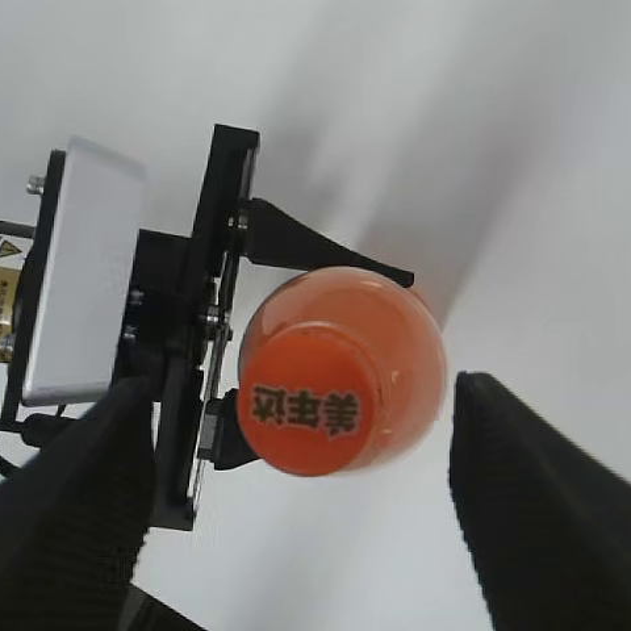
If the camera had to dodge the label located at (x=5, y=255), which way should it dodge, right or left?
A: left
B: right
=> B
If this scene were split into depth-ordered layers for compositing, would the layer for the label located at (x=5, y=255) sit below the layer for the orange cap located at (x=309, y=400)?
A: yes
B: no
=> A
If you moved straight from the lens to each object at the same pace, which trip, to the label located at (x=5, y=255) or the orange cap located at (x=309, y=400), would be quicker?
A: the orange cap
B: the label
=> A
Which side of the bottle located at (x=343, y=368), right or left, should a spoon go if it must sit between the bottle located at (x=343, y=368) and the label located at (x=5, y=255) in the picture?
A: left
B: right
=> A
